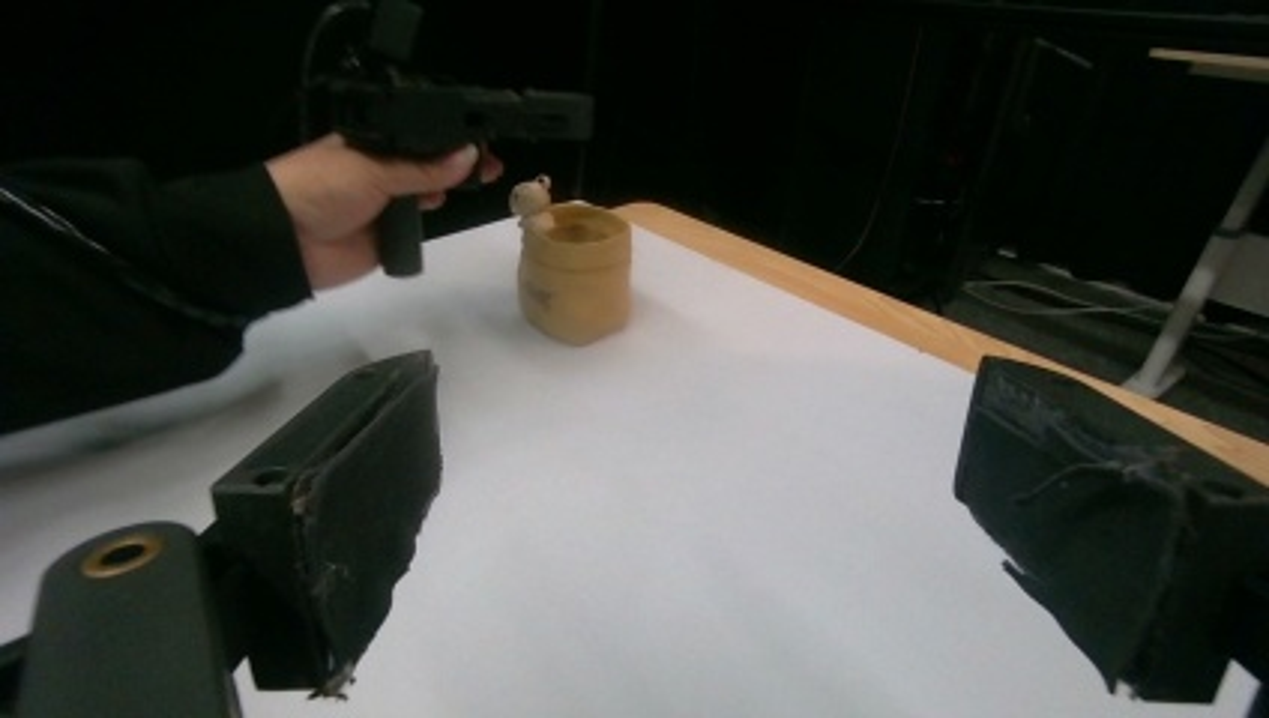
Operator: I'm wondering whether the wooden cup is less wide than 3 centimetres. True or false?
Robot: false
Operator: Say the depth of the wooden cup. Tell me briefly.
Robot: The camera is 42.3 centimetres from the wooden cup.
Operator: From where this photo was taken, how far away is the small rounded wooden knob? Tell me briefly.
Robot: Roughly 42.9 centimetres from the viewpoint.
